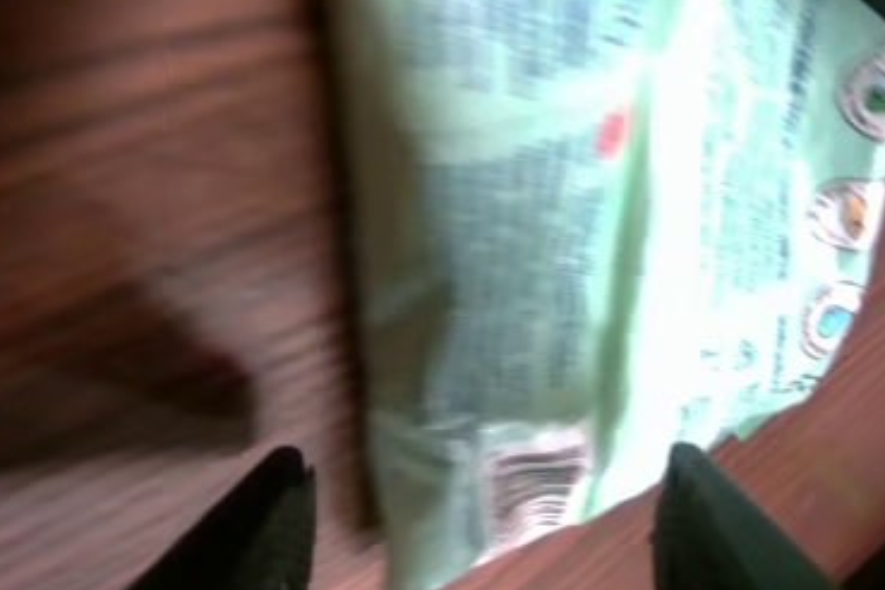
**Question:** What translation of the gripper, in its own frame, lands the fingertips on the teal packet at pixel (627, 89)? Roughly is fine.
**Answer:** 2cm right / 5cm up / 2cm forward

